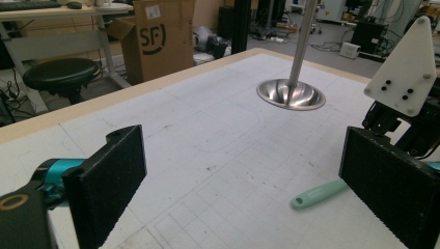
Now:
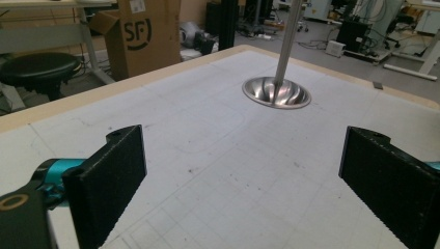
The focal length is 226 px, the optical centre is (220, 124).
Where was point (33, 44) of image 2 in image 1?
[55, 50]
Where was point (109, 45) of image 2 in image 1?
[125, 50]
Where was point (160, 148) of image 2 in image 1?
[179, 147]
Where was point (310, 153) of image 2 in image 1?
[325, 153]
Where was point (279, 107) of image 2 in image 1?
[293, 108]
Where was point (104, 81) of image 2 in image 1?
[120, 85]
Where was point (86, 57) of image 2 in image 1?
[103, 62]
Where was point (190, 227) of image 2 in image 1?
[209, 221]
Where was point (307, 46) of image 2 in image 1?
[320, 48]
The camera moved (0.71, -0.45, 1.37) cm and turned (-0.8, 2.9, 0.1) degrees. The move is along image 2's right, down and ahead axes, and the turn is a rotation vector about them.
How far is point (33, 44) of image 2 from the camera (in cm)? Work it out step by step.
Same point in image 1: (55, 50)
Lens distortion: small
With the camera's turn undone = (55, 50) rotated by (0.8, -2.9, -0.1) degrees = (36, 44)
Disparity in x = 36 − 33 = 3 px, too small to triangulate
Depth by eye ≈ 154.0 cm
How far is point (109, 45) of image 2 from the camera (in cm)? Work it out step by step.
Same point in image 1: (125, 50)
Lens distortion: small
With the camera's turn undone = (125, 50) rotated by (0.8, -2.9, -0.1) degrees = (111, 45)
Disparity in x = 111 − 109 = 2 px, too small to triangulate
Depth by eye ≈ 165.5 cm
